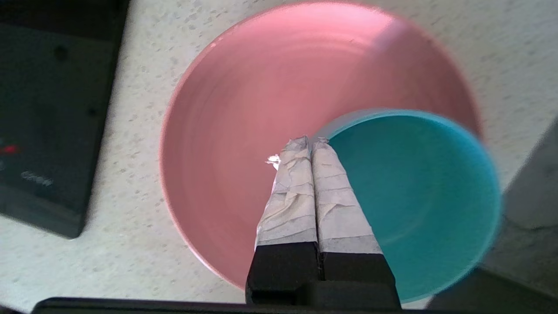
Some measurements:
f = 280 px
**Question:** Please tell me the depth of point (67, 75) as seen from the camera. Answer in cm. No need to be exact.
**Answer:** 20

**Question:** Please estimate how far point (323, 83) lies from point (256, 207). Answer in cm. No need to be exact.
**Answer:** 10

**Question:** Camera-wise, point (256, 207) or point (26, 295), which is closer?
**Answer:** point (256, 207)

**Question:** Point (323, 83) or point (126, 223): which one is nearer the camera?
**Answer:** point (323, 83)

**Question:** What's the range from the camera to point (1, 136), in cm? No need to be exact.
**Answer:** 21

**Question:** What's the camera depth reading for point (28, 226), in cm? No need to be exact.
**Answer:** 24

